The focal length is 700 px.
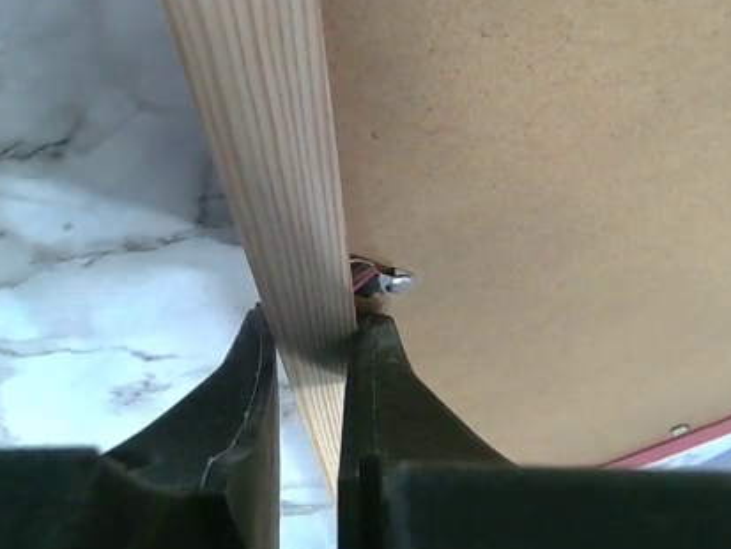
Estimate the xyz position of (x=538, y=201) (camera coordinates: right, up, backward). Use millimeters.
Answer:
(43, 18, -170)

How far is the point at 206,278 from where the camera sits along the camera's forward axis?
0.534 ft

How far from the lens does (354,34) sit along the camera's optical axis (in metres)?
0.113

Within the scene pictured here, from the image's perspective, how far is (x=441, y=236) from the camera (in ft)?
0.555

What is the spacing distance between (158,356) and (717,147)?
154mm

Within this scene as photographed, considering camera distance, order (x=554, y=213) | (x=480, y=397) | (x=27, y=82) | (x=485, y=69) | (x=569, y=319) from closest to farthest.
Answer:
(x=27, y=82) → (x=485, y=69) → (x=554, y=213) → (x=569, y=319) → (x=480, y=397)

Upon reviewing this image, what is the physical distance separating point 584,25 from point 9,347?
142mm

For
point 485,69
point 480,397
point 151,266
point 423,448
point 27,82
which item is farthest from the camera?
point 480,397

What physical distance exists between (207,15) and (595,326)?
19.6 centimetres

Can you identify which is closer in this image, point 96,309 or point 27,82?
point 27,82

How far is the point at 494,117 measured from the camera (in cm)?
14.0

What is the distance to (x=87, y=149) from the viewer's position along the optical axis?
0.399 feet

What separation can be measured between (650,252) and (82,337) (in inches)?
6.39

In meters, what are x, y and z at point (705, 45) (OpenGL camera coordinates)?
(0.070, 0.048, -0.141)

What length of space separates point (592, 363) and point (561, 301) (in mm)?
66

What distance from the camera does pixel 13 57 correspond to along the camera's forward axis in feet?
0.338

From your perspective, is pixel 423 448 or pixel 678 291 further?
pixel 678 291

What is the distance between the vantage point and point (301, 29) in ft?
0.297

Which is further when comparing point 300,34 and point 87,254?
point 87,254

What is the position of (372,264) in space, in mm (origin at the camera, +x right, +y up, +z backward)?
(2, 2, -168)

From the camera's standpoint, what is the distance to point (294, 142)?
103mm

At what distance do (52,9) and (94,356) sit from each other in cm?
9.7

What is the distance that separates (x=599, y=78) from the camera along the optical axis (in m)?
0.140
